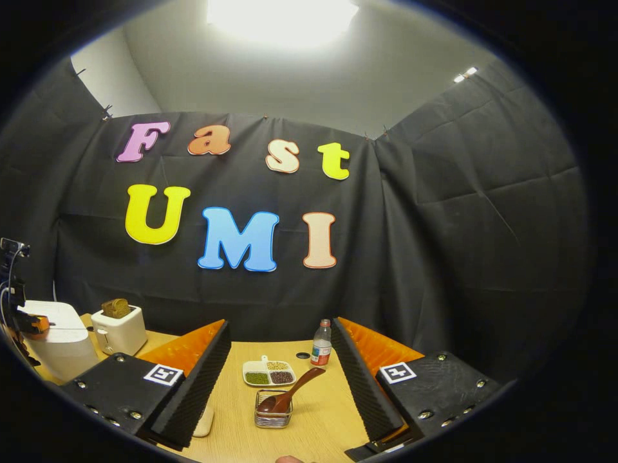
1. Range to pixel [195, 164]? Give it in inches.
33.6 inches
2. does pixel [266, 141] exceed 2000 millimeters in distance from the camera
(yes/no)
no
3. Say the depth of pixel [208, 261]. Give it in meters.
0.789 meters
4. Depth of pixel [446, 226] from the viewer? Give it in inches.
28.8 inches
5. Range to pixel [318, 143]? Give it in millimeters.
1167 millimeters
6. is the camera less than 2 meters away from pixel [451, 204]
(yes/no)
yes
